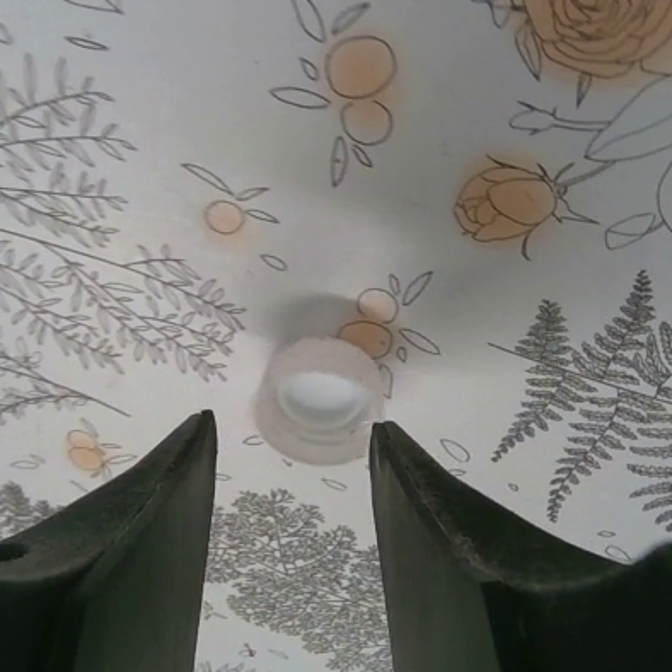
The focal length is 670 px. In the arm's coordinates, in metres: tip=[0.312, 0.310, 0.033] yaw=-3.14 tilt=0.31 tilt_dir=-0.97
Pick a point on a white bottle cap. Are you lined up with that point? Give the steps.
White bottle cap: at (318, 394)
Spot straight below the gripper: (306, 381)
Offset right in the picture ≈ 0.003 m
Offset up in the picture ≈ -0.005 m
Picture right, in the arm's axes = (cos(yaw), sin(yaw)) = (cos(-3.14), sin(-3.14)) = (-1.000, -0.002)
Picture up, in the arm's axes = (-sin(yaw), cos(yaw)) = (0.002, -1.000)
Move = offset right × picture right + offset up × picture up = 0.003 × (-1.000, -0.002) + (-0.005) × (0.002, -1.000) = (-0.003, 0.005) m
Goal = tip + move = (0.312, 0.310) + (-0.003, 0.005) = (0.309, 0.315) m
Length of the move = √((-0.003)² + 0.005²) = 0.006 m
Lined up (within 0.02 m)? 0.006 < 0.02, so yes
